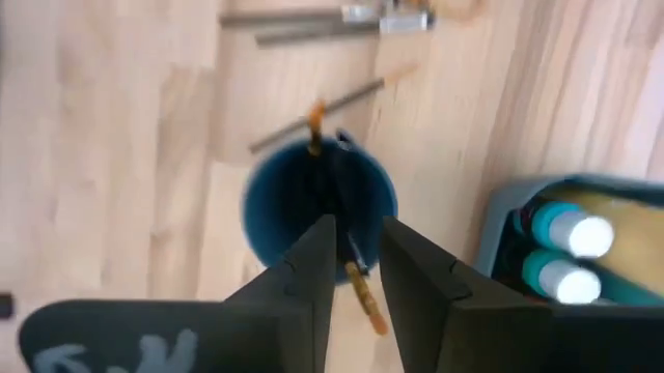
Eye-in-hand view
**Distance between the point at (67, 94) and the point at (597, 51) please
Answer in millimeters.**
The point at (67, 94) and the point at (597, 51) sit about 466 millimeters from each other.

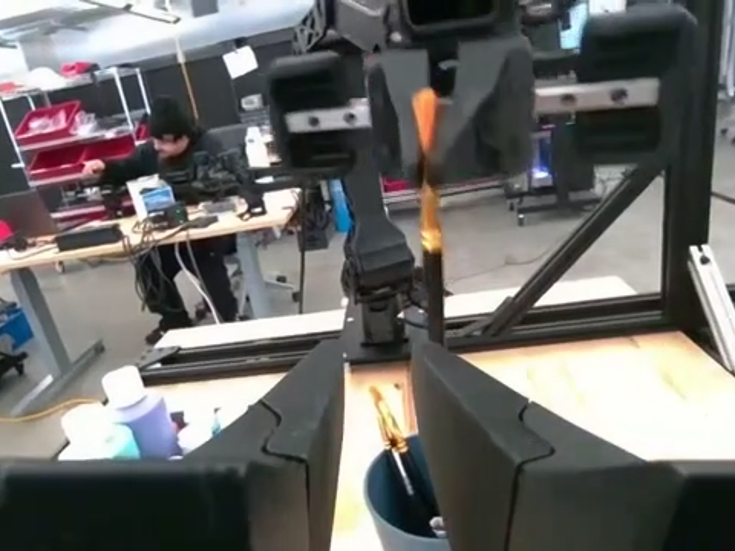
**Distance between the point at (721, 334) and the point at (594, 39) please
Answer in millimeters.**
The point at (721, 334) and the point at (594, 39) sit about 471 millimeters from each other.

